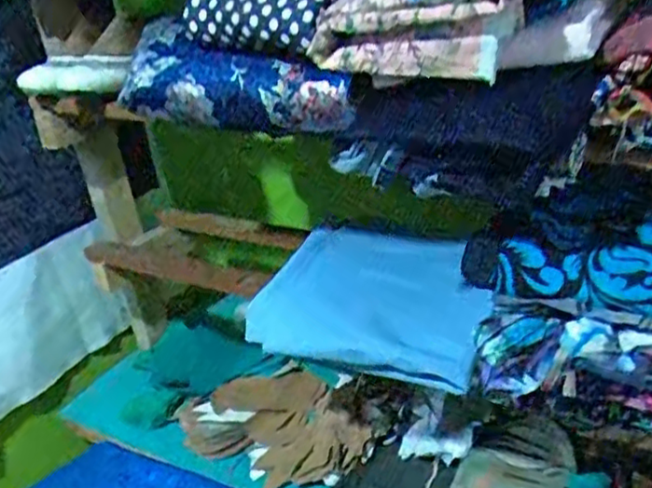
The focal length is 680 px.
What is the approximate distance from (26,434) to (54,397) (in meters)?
0.071

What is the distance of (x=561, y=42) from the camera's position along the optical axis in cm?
54.9

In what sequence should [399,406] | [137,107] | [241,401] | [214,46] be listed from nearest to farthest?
[214,46], [137,107], [399,406], [241,401]

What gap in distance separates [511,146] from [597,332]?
0.556 feet

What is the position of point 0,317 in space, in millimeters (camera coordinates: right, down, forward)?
(-501, 113, 1043)

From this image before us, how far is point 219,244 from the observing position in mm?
1150

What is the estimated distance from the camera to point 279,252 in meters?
1.092

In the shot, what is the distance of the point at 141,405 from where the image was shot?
107.4 centimetres

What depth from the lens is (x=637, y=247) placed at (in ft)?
1.788

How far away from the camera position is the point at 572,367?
22.45 inches

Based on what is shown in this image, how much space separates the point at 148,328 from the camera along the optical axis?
3.985ft

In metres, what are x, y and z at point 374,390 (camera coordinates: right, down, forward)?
(0.069, 0.208, 0.959)

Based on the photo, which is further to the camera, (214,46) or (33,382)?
(33,382)

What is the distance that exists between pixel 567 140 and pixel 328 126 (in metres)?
0.230

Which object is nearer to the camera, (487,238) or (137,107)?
(487,238)

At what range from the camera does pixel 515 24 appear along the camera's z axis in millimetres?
525

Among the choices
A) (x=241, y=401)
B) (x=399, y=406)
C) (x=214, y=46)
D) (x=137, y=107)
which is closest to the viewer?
(x=214, y=46)

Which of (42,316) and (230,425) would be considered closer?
(230,425)

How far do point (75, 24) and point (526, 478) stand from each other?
863 millimetres

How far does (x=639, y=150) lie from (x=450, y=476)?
478mm

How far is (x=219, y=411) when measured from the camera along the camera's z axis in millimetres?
1019

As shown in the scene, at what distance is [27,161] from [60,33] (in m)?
0.192

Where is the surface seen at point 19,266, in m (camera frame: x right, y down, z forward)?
(-0.485, 0.036, 1.072)
